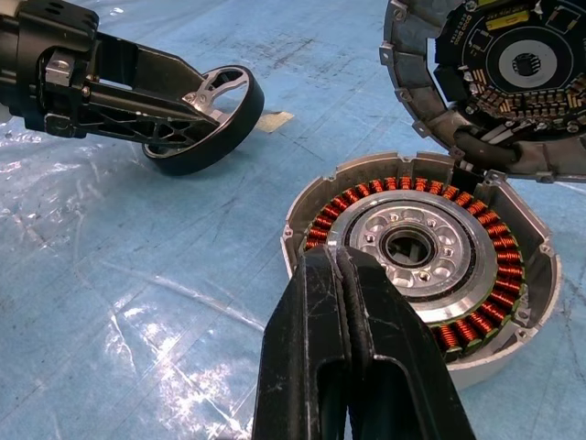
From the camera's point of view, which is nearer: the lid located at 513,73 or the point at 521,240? I'd say the lid located at 513,73.
